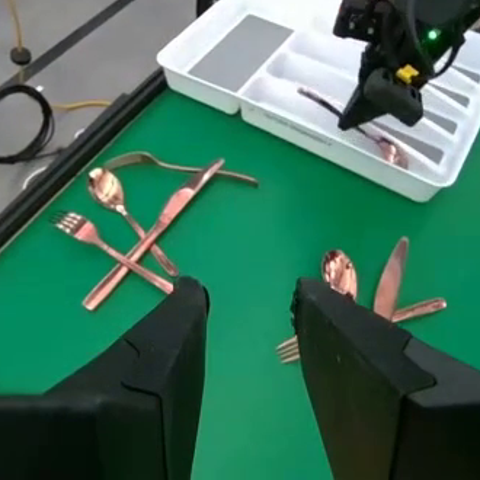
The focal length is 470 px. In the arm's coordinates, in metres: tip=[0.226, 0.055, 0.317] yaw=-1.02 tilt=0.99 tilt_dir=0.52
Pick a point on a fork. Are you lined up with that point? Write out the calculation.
Fork: at (72, 223)
Spot straight below the gripper: below the picture
Error right in the picture ≈ -0.138 m
Error up in the picture ≈ 0.248 m
Picture right, in the arm's axes = (cos(yaw), sin(yaw)) = (cos(-1.02), sin(-1.02)) = (0.523, -0.852)
Picture up, in the arm's axes = (-sin(yaw), cos(yaw)) = (0.852, 0.523)
Move = error right * picture right + error up * picture up = -0.138 * (0.523, -0.852) + 0.248 * (0.852, 0.523) = (0.139, 0.247) m
Goal = tip + move = (0.226, 0.055) + (0.139, 0.247) = (0.365, 0.302) m
Length of the move = sqrt(0.139^2 + 0.247^2) = 0.283 m
Lined up (within 0.02 m)? 0.283 >= 0.02, so no
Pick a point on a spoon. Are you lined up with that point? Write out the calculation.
Spoon: at (106, 189)
Spot straight below the gripper: below the picture
Error right in the picture ≈ -0.107 m
Error up in the picture ≈ 0.294 m
Picture right, in the arm's axes = (cos(yaw), sin(yaw)) = (cos(-1.02), sin(-1.02)) = (0.523, -0.852)
Picture up, in the arm's axes = (-sin(yaw), cos(yaw)) = (0.852, 0.523)
Move = error right * picture right + error up * picture up = -0.107 * (0.523, -0.852) + 0.294 * (0.852, 0.523) = (0.195, 0.245) m
Goal = tip + move = (0.226, 0.055) + (0.195, 0.245) = (0.421, 0.300) m
Length of the move = sqrt(0.195^2 + 0.245^2) = 0.313 m
Lined up (within 0.02 m)? 0.313 >= 0.02, so no
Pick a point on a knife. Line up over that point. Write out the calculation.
Knife: at (188, 191)
Spot straight below the gripper: below the picture
Error right in the picture ≈ -0.017 m
Error up in the picture ≈ 0.298 m
Picture right, in the arm's axes = (cos(yaw), sin(yaw)) = (cos(-1.02), sin(-1.02)) = (0.523, -0.852)
Picture up, in the arm's axes = (-sin(yaw), cos(yaw)) = (0.852, 0.523)
Move = error right * picture right + error up * picture up = -0.017 * (0.523, -0.852) + 0.298 * (0.852, 0.523) = (0.245, 0.170) m
Goal = tip + move = (0.226, 0.055) + (0.245, 0.170) = (0.471, 0.225) m
Length of the move = sqrt(0.245^2 + 0.170^2) = 0.298 m
Lined up before moving (within 0.02 m)? 0.298 >= 0.02, so no
